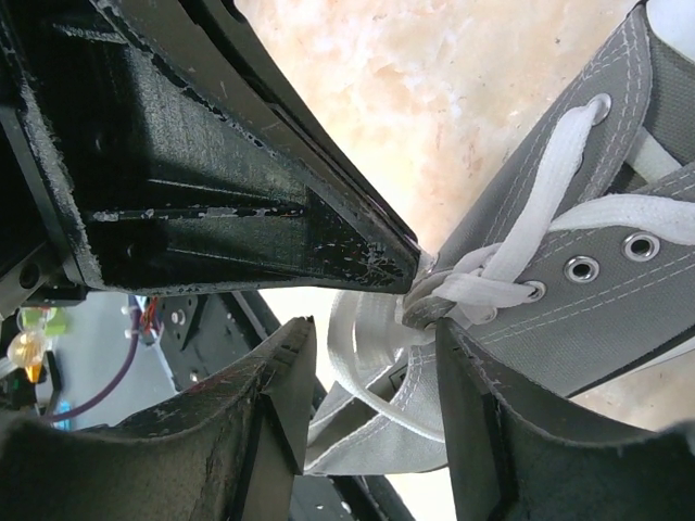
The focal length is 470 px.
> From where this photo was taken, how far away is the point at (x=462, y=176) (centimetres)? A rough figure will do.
Close to 22cm.
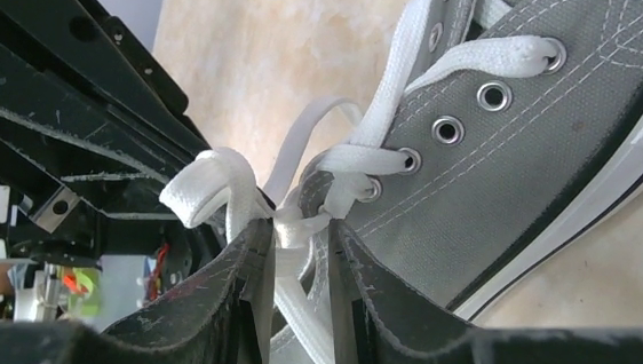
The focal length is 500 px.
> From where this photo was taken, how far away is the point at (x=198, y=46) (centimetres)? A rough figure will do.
Close to 50cm.
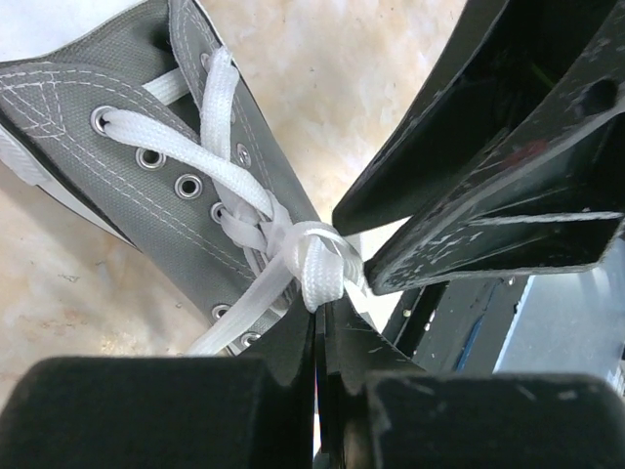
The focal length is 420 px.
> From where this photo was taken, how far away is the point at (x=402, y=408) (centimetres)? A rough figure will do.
Close to 3cm.
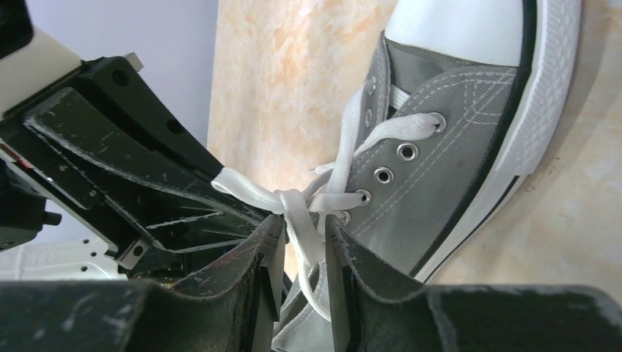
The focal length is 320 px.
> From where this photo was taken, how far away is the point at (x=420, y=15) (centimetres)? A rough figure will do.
Close to 13cm.
